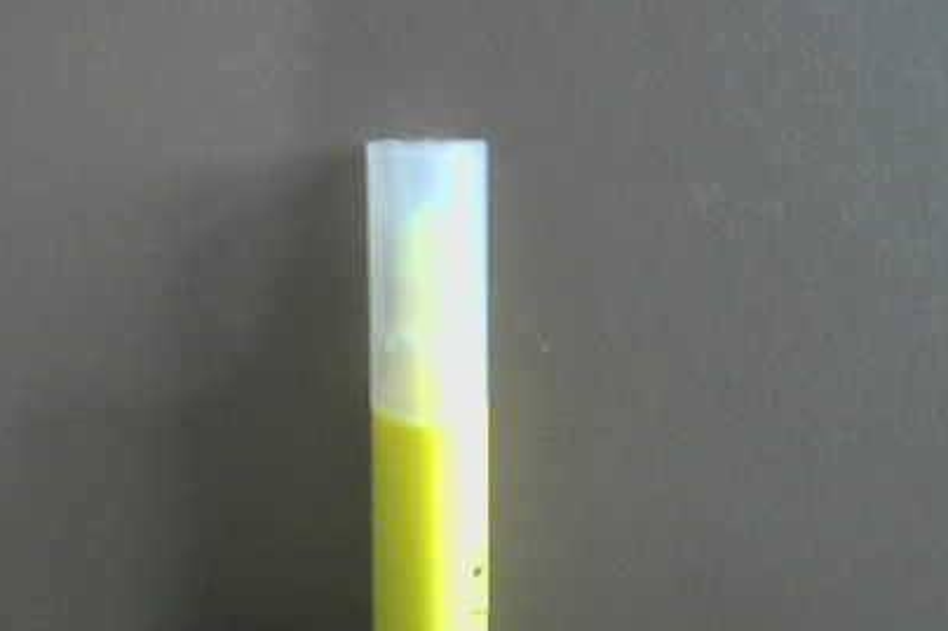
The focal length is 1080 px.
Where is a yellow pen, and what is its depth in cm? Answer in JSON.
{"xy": [428, 184], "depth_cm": 12.8}
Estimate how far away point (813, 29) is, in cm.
14.5
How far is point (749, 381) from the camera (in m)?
0.149
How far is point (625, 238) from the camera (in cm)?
14.7
